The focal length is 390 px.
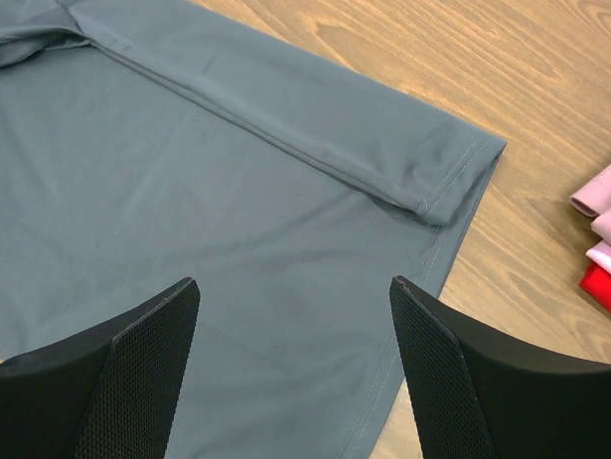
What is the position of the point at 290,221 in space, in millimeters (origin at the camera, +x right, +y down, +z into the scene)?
(-12, -7, 316)

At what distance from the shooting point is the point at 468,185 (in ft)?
1.028

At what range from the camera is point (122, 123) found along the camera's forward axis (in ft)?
1.146

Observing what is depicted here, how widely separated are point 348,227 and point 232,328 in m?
0.120

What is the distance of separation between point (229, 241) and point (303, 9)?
23.1 cm

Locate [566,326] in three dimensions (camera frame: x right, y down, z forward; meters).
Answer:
(0.193, 0.071, 0.283)

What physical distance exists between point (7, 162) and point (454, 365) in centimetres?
41.1

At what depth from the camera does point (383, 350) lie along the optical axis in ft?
0.943

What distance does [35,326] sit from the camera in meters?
0.312

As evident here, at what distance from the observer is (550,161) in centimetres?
31.4

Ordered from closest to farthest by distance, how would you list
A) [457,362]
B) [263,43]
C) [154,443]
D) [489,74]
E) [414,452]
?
[457,362]
[154,443]
[414,452]
[489,74]
[263,43]

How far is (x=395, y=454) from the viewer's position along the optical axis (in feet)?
0.887

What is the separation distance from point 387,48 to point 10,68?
1.177ft

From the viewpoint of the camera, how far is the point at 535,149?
31.7cm

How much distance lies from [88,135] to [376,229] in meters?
0.267

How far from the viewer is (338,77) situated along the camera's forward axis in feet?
1.135

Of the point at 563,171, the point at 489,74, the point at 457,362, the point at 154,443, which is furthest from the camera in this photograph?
the point at 489,74

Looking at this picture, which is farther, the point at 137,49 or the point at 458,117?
the point at 137,49

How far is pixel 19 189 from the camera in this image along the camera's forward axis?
34.2 cm

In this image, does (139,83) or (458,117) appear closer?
(458,117)

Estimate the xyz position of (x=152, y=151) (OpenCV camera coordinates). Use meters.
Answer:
(-0.133, -0.068, 0.340)

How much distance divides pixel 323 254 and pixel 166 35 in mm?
257

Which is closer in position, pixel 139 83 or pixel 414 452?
pixel 414 452
